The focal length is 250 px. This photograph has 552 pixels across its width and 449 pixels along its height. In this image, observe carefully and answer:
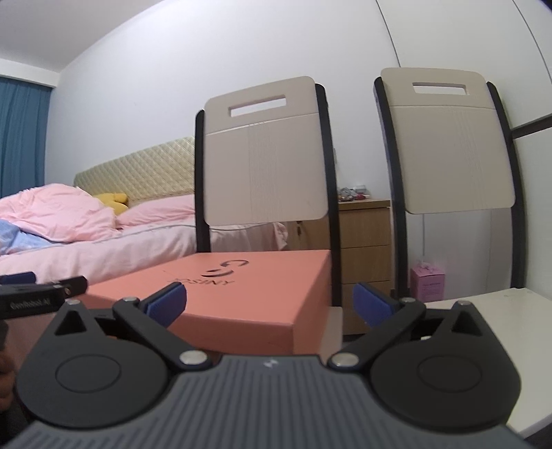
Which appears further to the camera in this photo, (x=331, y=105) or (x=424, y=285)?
(x=331, y=105)

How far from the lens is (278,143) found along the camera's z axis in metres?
0.55

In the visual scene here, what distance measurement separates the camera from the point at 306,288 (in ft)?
0.82

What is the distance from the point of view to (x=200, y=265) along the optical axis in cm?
42.4

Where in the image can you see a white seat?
[526, 340]

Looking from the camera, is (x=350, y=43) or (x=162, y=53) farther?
(x=162, y=53)

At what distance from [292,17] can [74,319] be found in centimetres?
186.9

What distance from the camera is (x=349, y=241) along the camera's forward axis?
0.94 m

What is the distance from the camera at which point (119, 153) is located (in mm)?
1695

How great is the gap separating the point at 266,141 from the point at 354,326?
0.82m

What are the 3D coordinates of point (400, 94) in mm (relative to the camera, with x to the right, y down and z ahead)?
(283, -276, 455)

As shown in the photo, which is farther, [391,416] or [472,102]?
[472,102]

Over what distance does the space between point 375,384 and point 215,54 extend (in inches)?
73.99

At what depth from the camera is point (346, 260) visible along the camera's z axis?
3.124 ft

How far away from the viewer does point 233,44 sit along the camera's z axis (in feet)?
4.65

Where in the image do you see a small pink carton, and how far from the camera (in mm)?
(427, 284), 965 mm

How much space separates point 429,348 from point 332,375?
2.9 centimetres

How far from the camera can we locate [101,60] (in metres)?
1.78

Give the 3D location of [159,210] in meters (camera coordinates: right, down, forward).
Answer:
(-0.487, -0.055, 1.085)
